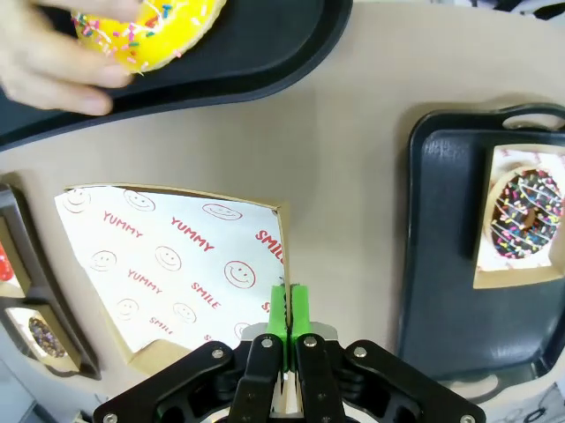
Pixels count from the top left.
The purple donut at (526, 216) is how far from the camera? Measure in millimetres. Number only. 239
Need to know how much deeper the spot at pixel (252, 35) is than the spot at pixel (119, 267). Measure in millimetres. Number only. 77
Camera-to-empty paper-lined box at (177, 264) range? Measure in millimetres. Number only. 153
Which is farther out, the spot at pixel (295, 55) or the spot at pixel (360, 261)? spot at pixel (360, 261)
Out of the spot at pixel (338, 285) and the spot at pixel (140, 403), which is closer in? spot at pixel (140, 403)
